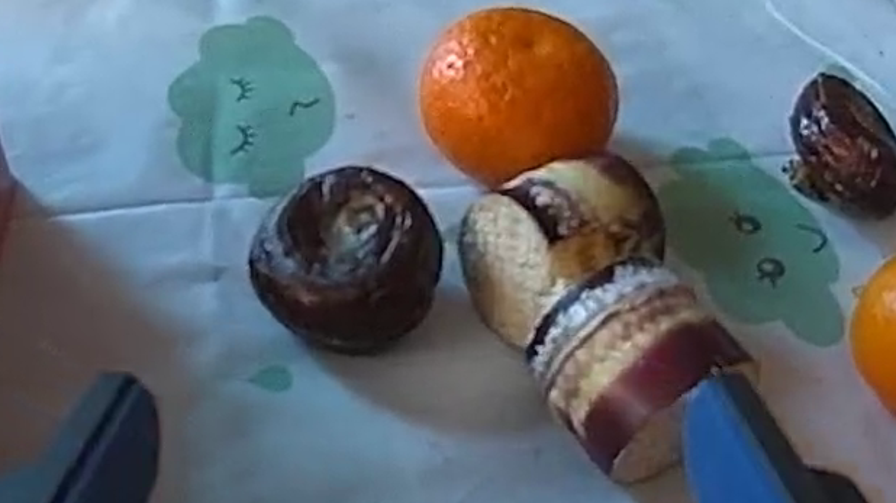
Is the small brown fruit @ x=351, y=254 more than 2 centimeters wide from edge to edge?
Yes

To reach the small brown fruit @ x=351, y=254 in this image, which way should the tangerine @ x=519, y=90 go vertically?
Down

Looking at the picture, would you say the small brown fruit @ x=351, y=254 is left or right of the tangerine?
Left

